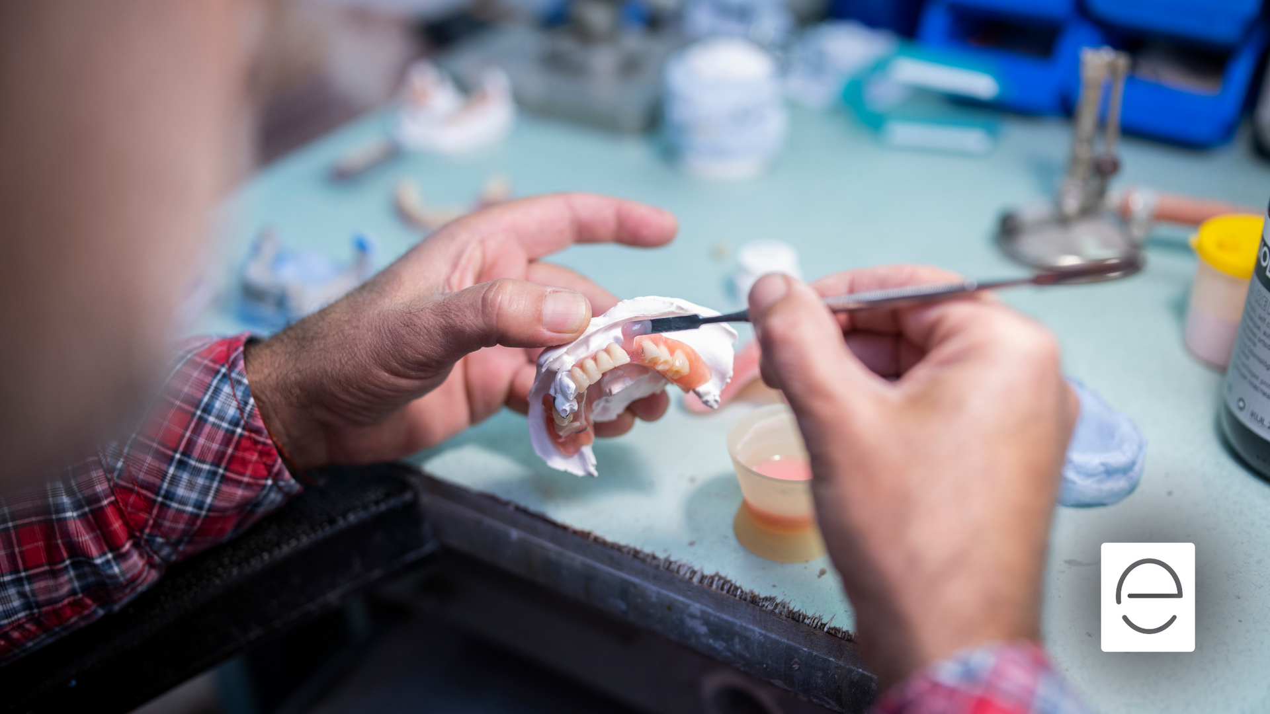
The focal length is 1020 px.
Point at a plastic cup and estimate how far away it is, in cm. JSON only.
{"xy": [768, 496], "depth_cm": 34.6}
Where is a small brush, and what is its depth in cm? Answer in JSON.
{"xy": [908, 296], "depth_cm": 29.6}
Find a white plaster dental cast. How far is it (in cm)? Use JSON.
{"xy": [620, 376], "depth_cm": 35.2}
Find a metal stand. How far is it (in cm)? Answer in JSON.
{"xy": [1081, 184], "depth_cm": 50.7}
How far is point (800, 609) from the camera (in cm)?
33.0
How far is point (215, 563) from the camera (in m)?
0.369
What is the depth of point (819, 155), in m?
0.608
